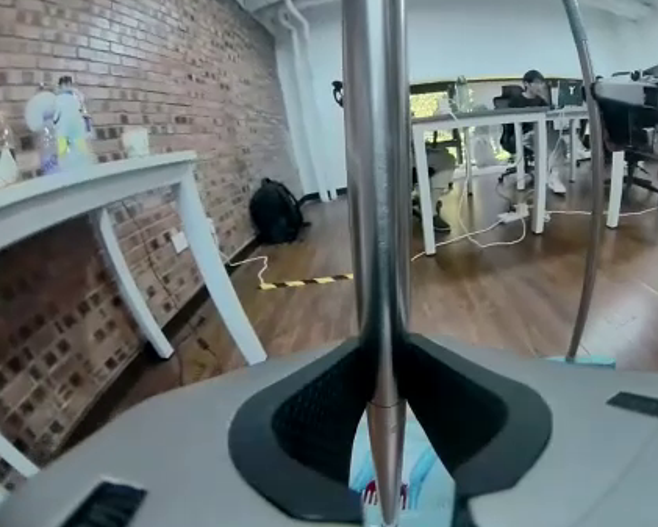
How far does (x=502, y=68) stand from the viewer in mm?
1882

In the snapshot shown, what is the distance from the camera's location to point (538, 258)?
914 mm

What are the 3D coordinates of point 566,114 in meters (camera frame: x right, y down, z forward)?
(1.651, -1.002, 0.915)

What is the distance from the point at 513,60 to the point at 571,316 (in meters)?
3.481

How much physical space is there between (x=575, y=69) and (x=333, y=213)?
4115 mm

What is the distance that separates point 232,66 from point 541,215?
8.549 feet

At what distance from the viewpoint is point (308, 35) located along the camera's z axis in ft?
6.762

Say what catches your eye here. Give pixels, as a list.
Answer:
- dustpan handle (374, 133)

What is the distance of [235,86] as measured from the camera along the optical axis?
65.68 inches

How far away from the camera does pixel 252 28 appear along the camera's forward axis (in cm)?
179.3

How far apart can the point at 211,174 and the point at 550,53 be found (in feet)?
14.336

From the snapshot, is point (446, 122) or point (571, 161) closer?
point (446, 122)

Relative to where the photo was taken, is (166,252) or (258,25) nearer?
(166,252)

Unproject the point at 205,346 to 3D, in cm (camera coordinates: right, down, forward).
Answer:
(-49.2, 33.5, 93.4)

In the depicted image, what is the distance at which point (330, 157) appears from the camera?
2.809 metres

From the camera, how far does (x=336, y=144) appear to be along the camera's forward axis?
2721 mm

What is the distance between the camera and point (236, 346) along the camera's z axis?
101.5 cm
